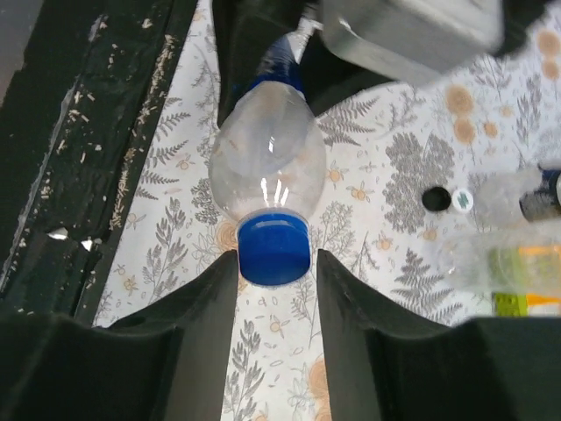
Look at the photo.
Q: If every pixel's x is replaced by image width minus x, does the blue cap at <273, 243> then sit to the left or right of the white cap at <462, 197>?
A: Right
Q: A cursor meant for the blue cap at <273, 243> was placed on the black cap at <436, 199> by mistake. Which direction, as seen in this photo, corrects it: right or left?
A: Left
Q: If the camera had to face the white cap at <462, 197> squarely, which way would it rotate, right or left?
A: Right
